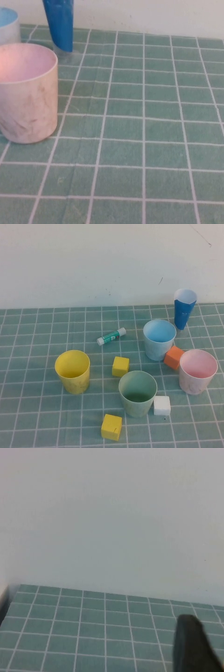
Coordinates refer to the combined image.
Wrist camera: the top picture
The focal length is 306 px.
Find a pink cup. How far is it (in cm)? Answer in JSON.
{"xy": [22, 91], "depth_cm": 25.9}
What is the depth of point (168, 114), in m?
0.371
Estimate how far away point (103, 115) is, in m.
0.353
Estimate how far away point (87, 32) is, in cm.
51.3
